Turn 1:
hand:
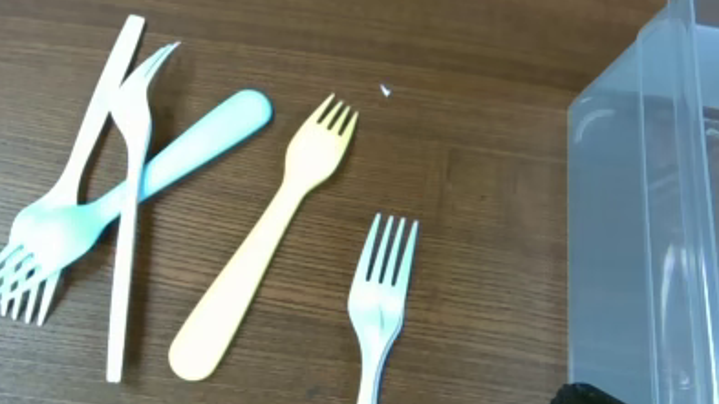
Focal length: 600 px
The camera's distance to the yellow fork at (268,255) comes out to 28cm.
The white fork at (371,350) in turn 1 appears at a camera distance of 28cm.
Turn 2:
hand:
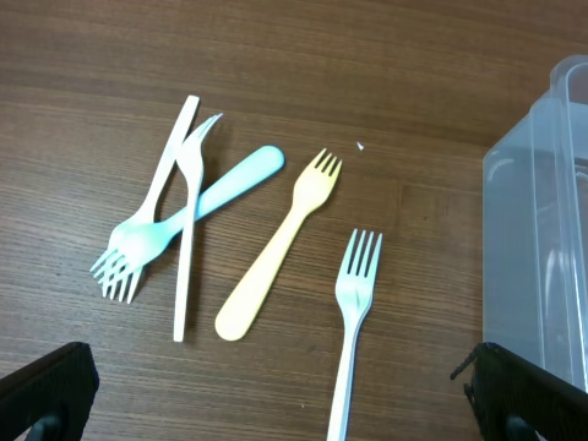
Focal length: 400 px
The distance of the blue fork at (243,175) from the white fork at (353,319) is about 13cm.
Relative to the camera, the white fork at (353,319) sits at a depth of 27cm.
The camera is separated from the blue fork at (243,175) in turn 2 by 29cm.
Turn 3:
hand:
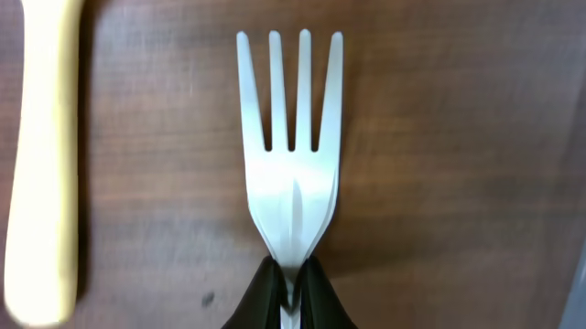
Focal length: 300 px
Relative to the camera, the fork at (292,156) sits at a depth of 8cm.
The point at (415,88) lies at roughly 8cm from the camera.
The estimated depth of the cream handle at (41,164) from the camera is 9cm.
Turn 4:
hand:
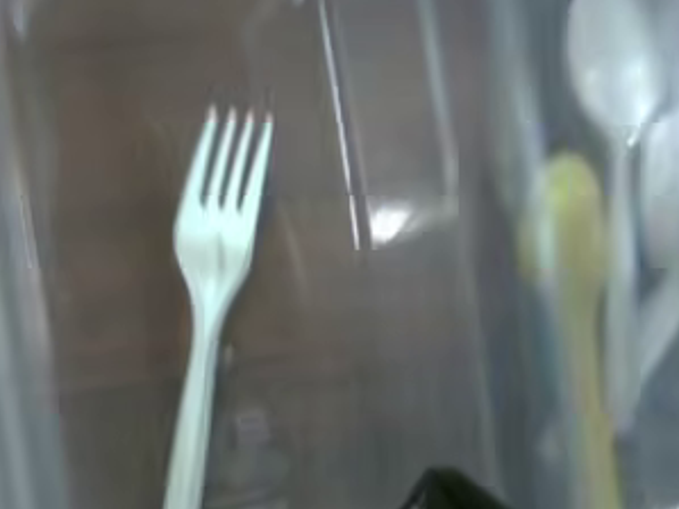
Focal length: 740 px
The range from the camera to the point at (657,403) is 30cm.
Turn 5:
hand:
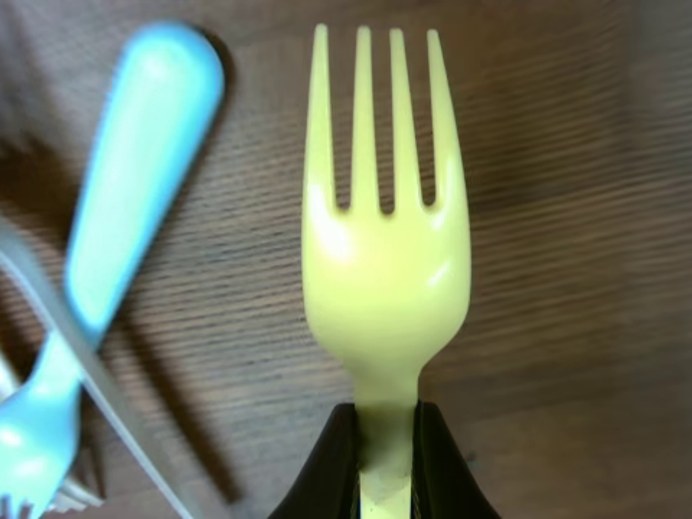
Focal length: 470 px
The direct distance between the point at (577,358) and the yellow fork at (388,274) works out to 9cm.
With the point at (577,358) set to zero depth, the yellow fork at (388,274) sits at -6cm.
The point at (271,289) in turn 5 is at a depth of 14cm.
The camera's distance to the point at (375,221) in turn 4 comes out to 26cm.
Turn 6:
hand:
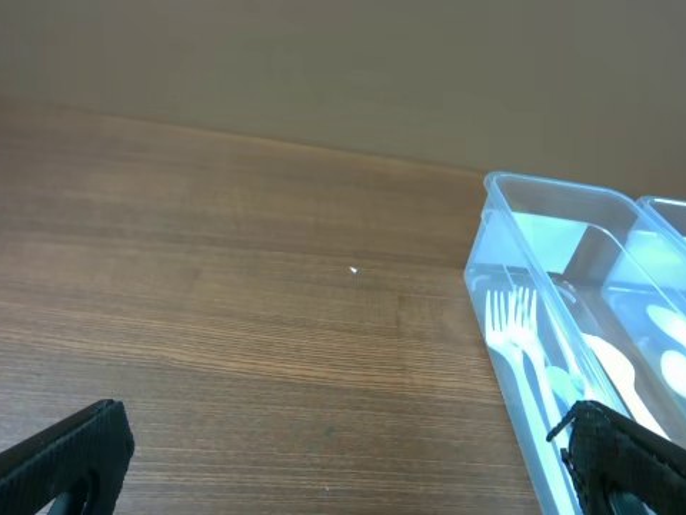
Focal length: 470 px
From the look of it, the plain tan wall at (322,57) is 54cm from the camera.
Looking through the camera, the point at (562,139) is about 60cm away.
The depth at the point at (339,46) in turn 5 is 11cm.
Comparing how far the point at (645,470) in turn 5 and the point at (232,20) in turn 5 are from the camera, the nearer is the point at (232,20) in turn 5.
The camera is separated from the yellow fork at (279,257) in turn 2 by 28cm.
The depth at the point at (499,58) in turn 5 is 11cm.
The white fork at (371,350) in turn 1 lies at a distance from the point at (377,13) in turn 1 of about 19cm.
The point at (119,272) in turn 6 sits 36cm from the camera.
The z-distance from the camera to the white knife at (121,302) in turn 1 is 25cm.
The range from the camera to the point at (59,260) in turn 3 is 10cm.
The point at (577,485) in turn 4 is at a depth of 29cm.
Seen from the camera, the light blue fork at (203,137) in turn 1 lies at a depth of 29cm.
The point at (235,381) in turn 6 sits 30cm from the camera.
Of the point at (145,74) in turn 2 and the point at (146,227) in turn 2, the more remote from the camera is the point at (145,74) in turn 2.
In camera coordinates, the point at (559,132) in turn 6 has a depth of 59cm.
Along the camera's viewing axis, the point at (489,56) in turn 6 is 54cm out.
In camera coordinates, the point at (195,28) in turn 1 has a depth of 31cm.
